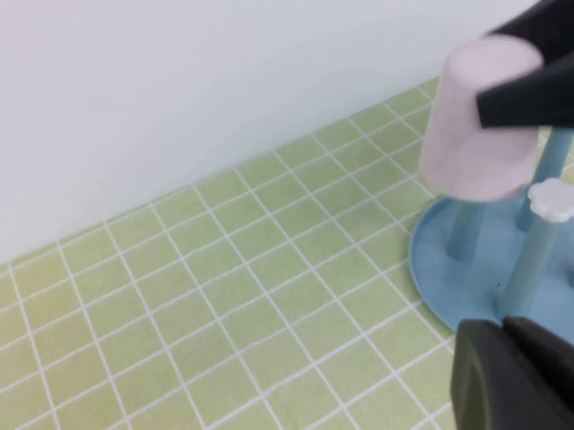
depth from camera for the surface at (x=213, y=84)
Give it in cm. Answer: Estimated at 59.3 cm.
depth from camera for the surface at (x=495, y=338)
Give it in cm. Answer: Estimated at 10.1 cm.
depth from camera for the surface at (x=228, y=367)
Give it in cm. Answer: Estimated at 49.0 cm.
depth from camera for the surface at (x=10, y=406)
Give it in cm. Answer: Estimated at 48.6 cm.
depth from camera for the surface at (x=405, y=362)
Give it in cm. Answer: Estimated at 47.7 cm.
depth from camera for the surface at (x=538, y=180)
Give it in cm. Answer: Estimated at 47.4 cm.
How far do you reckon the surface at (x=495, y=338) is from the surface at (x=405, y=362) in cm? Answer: Around 39.4 cm, point to point.
